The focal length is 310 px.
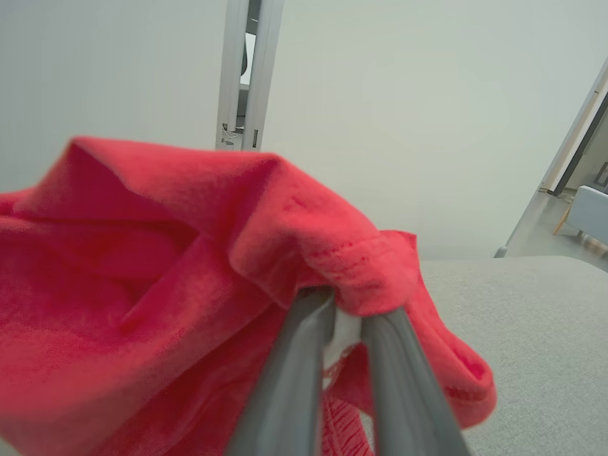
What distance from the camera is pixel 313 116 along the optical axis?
0.636m

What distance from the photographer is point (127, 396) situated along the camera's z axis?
101mm

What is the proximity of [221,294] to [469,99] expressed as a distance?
2.727 feet

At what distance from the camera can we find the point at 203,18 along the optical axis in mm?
508

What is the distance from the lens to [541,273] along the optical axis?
62.2 centimetres

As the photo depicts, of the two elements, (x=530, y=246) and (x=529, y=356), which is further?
(x=530, y=246)

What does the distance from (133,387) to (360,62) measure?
655 millimetres

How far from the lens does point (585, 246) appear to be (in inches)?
79.94

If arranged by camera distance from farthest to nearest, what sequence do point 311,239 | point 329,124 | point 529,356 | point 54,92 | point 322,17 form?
point 329,124
point 322,17
point 54,92
point 529,356
point 311,239

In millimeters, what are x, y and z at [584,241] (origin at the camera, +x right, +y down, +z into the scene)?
(2135, 105, 2129)

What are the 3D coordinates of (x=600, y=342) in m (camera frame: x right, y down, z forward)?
(0.463, 0.181, 0.430)

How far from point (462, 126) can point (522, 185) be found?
380 millimetres

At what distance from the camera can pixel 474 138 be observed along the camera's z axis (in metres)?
0.786

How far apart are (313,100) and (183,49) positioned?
0.787ft

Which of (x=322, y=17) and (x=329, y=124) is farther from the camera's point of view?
(x=329, y=124)

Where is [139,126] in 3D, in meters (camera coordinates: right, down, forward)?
(-0.280, -0.173, 0.556)

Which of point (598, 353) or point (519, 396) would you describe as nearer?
point (519, 396)

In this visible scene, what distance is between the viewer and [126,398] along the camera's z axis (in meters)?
0.101

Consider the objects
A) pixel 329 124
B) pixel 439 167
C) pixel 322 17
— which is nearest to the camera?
pixel 322 17

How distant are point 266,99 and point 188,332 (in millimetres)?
574

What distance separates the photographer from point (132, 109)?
54.1 centimetres

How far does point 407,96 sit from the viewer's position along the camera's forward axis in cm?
67.1

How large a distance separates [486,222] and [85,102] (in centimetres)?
107.2
